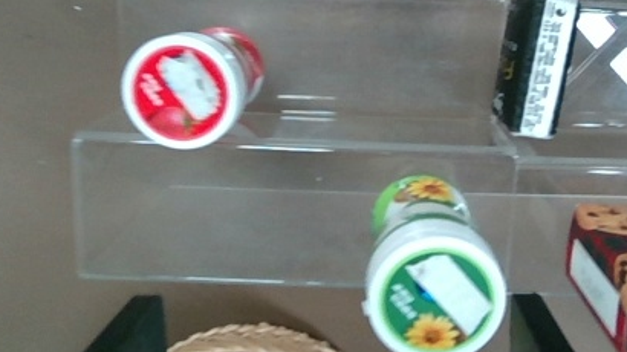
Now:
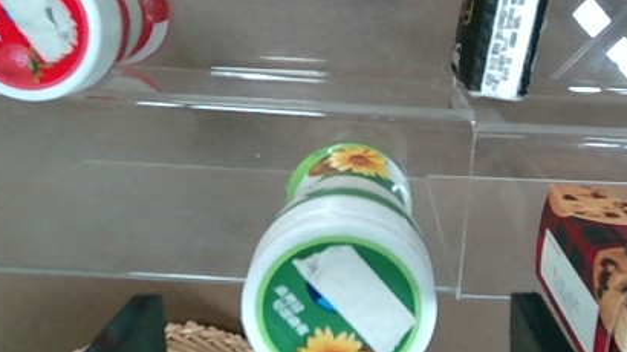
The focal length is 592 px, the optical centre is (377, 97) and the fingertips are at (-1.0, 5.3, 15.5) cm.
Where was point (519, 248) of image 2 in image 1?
[552, 253]
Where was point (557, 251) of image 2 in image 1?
[584, 256]
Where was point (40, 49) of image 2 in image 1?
[191, 110]
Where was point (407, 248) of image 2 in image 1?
[484, 256]
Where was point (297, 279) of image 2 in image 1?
[408, 279]
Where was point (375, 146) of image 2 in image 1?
[439, 176]
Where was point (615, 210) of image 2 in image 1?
out of view
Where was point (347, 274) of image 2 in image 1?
[444, 275]
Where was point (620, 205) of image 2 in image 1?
out of view
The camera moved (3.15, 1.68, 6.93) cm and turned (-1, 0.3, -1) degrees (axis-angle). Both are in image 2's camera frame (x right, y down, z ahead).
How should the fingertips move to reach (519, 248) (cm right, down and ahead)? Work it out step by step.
Same point in image 1: (552, 253)
Lens distortion: small, but there's too little parallax to triangulate reliably
Estimated depth ≈ 24.8 cm
Right of the camera = (x − centre x) × depth / focal length = (519 − 377) × 24.8 / 592 = 5.9 cm
Down from the camera = (y − centre y) × depth / focal length = (248 − 97) × 24.8 / 592 = 6.3 cm
From the fingertips = (right, down, depth) − fingertips = (5.9, 6.3, 24.8) − (-1.0, 5.3, 15.5) = (6.9, 1.0, 9.3) cm
Would closing now pinch that exact spot? no
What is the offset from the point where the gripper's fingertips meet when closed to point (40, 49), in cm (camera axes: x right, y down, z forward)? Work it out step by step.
Same point in image 1: (191, 110)
Lens distortion: small
With the camera's turn undone = (191, 110) rotated by (1, -0.3, 1) degrees = (188, 96)
Disparity in x = 188 − 40 = 148 px
Pixels from centre = 188 − 377 = -189 px
Depth = (focal length × move right − pixels from centre × move ahead) / disparity = (592 × 3.15 − (-189) × 6.93) / 148 = (1864.8 − (-1309.77)) / 148 = 3174.57 / 148 = 21.4 cm
Right of the camera = (x − centre x) × depth / focal length = (40 − 377) × 21.4 / 592 = -12.2 cm
Down from the camera = (y − centre y) × depth / focal length = (49 − 97) × 21.4 / 592 = -1.7 cm
From the fingertips = (right, down, depth) − fingertips = (-12.2, -1.7, 21.4) − (-1.0, 5.3, 15.5) = (-11.2, -7.0, 5.9) cm
Would closing now pinch that exact spot? no
